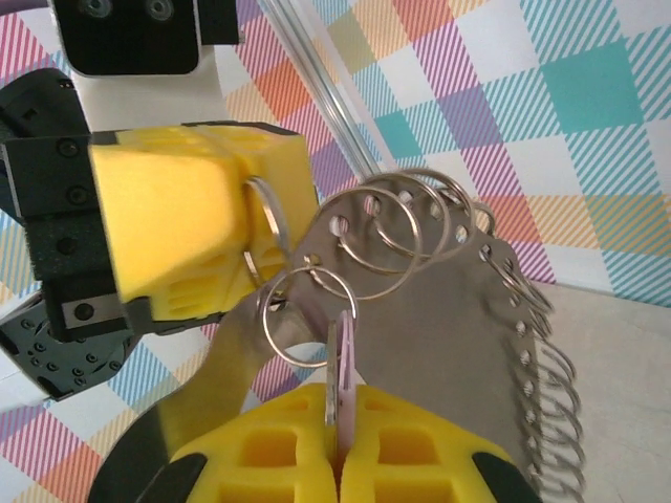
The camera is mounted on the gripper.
Q1. Which is the more faraway one, the spot at pixel (536, 91) or the spot at pixel (31, 353)?
A1. spot at pixel (536, 91)

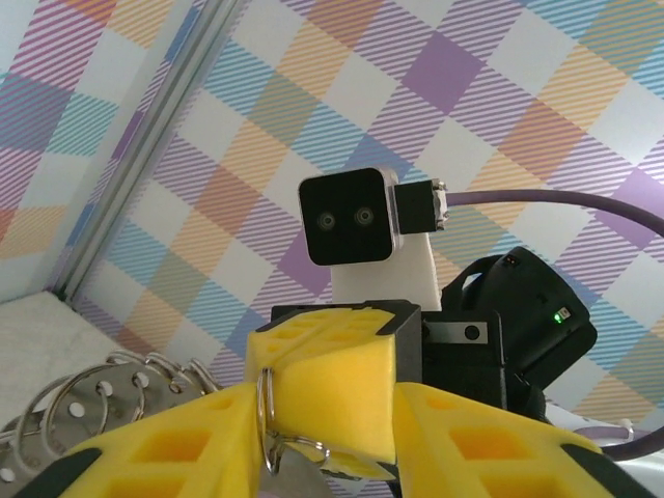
Q2. Which is the more faraway one, the spot at pixel (145, 454) or the spot at pixel (289, 123)?
A2. spot at pixel (289, 123)

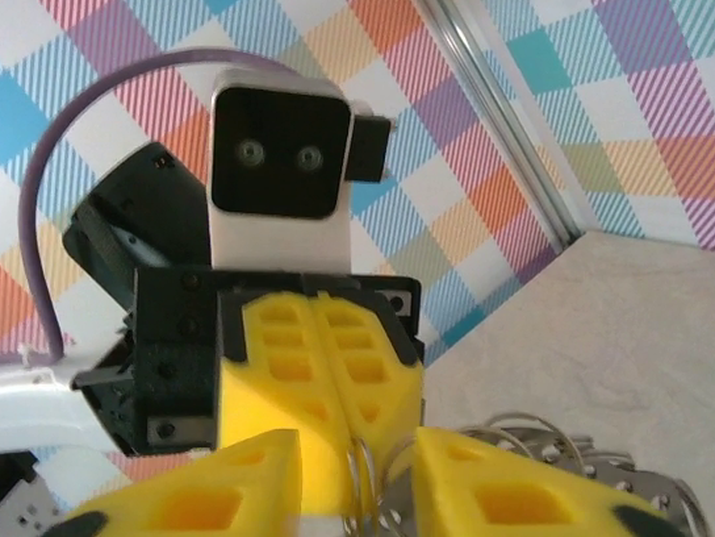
Q3. Which is the more faraway one, the spot at pixel (408, 460) or the spot at pixel (128, 431)?
A3. spot at pixel (128, 431)

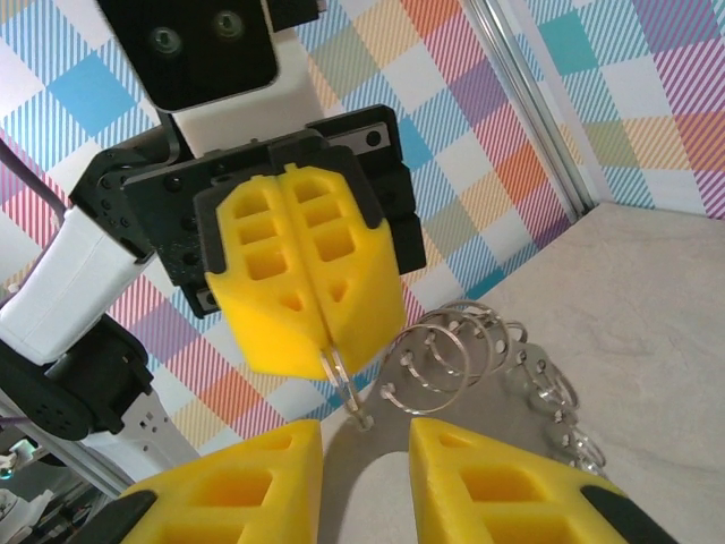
Q4. Which is the more faraway one, the spot at pixel (290, 273) or the spot at pixel (627, 145)?
A4. spot at pixel (627, 145)

